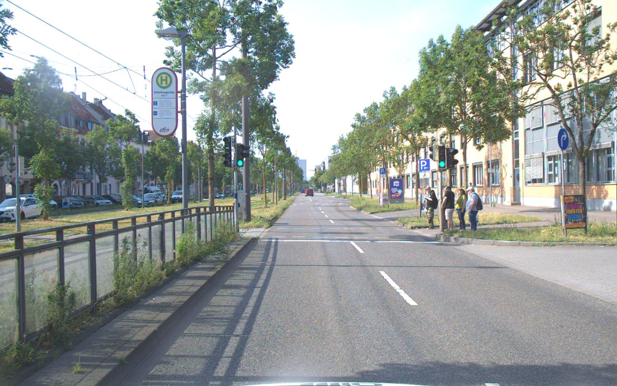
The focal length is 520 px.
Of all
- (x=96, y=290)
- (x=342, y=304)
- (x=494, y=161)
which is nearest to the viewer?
(x=96, y=290)

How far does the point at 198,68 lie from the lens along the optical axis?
57.8 ft

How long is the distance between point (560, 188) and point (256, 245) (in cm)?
2324

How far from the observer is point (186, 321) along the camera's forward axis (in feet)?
20.5

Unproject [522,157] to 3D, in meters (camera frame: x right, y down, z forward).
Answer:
(14.64, -2.16, 36.38)

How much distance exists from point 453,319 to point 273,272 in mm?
4376

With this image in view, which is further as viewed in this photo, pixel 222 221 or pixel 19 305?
pixel 222 221

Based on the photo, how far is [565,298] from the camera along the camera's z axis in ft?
25.5

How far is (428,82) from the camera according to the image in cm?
2960

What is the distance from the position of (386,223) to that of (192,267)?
17539 mm

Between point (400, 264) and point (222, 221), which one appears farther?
point (222, 221)

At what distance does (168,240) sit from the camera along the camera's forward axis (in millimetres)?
8655

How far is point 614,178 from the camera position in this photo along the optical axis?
26.1 m

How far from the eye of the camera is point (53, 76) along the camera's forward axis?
27689mm

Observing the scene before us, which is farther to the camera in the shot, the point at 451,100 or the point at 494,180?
the point at 494,180

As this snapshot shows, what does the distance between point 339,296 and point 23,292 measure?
4.54 meters

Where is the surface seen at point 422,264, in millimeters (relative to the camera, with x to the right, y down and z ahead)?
(2360, 1536, 11263)

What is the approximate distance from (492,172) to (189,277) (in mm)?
31485

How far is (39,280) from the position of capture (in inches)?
179

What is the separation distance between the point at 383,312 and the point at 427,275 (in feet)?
10.8

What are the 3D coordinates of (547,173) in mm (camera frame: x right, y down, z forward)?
(14871, -986, 32993)

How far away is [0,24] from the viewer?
4453 millimetres

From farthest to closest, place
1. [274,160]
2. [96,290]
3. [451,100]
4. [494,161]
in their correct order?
1. [274,160]
2. [494,161]
3. [451,100]
4. [96,290]
